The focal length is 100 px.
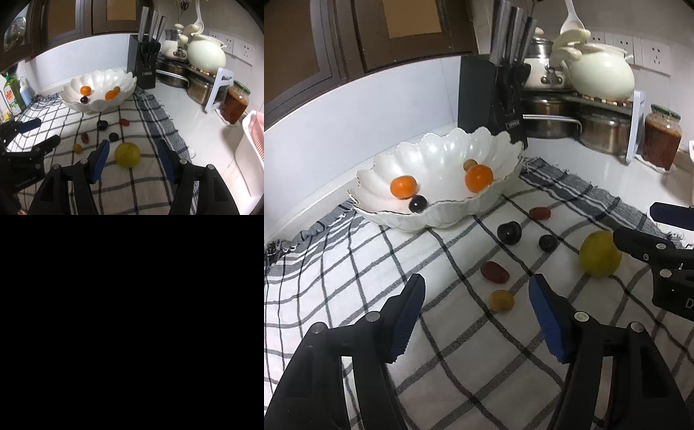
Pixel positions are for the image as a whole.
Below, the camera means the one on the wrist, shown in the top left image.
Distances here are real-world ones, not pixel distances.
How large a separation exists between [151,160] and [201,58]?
32.9cm

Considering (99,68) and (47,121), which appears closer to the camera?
(47,121)

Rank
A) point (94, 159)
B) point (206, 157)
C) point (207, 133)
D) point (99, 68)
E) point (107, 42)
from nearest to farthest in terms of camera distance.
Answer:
point (94, 159) < point (206, 157) < point (207, 133) < point (107, 42) < point (99, 68)

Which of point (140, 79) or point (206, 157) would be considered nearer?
point (206, 157)

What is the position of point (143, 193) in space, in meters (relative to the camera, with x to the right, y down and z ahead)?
(0.016, 0.136, 0.135)

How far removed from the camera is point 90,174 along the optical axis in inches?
2.47

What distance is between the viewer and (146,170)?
0.561 feet

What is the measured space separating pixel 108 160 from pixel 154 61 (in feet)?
1.223

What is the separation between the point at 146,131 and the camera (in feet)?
0.810

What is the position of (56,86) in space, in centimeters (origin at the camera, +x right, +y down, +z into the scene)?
(-41.2, -14.4, 41.4)

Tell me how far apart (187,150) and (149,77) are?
12.24 inches

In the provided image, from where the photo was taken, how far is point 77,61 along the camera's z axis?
40.1 centimetres

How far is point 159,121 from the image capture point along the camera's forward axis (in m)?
0.272

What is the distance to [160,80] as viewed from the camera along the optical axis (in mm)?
481

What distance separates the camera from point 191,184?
0.155 feet

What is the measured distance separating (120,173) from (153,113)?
191mm

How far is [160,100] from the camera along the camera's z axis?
352mm

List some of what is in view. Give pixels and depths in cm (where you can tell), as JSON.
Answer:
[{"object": "white scalloped bowl", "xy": [102, 79], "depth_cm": 43.5}, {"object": "pink-and-white rack", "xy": [252, 140]}, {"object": "dark plum", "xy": [102, 125], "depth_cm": 23.9}, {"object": "black knife block", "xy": [143, 66], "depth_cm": 36.1}, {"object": "large yellow-green fruit", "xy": [127, 154], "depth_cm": 15.9}, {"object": "cream tureen", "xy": [206, 53], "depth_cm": 21.3}]
